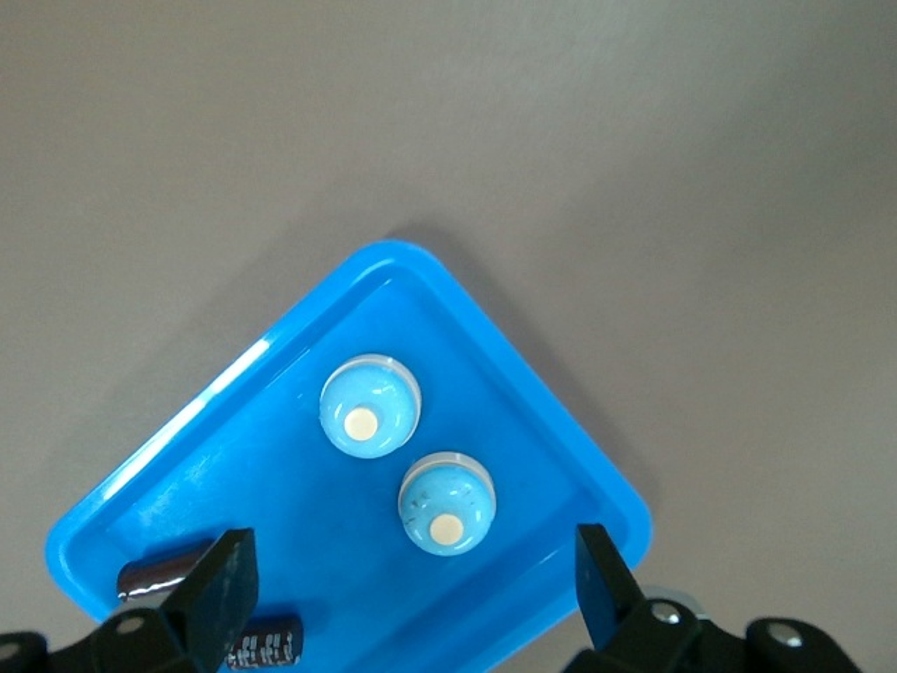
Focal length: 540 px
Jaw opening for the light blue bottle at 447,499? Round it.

The light blue bottle at 447,499: about 6 centimetres.

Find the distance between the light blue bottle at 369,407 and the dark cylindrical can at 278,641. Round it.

It comes to 18 centimetres.

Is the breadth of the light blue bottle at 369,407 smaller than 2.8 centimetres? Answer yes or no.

No.

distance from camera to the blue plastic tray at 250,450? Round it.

About 36 centimetres from the camera.

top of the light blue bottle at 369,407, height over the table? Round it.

It reaches 5 centimetres.

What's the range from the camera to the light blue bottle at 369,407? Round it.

Depth: 32 centimetres.

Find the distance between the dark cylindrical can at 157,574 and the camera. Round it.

The dark cylindrical can at 157,574 sits about 34 centimetres away.

